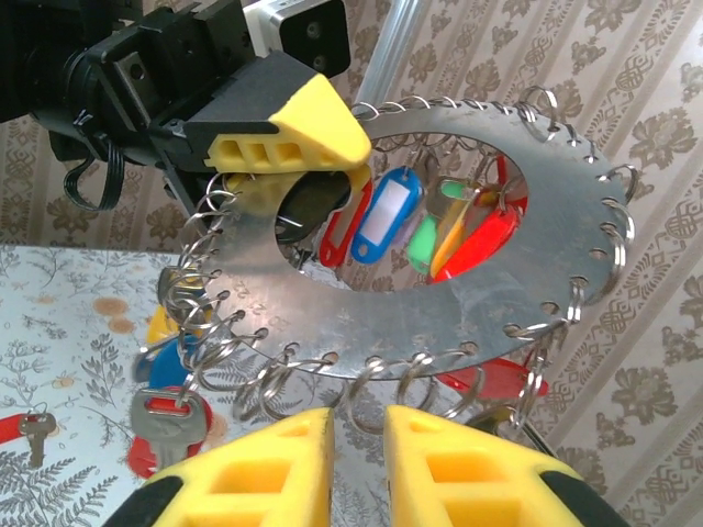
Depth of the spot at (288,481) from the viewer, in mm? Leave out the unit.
63

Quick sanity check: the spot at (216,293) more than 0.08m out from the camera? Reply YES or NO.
YES

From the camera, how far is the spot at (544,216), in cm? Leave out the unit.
12.9

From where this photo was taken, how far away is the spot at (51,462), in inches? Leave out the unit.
13.2

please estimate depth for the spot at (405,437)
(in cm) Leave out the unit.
7.4

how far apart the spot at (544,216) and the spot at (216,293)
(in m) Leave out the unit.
0.104

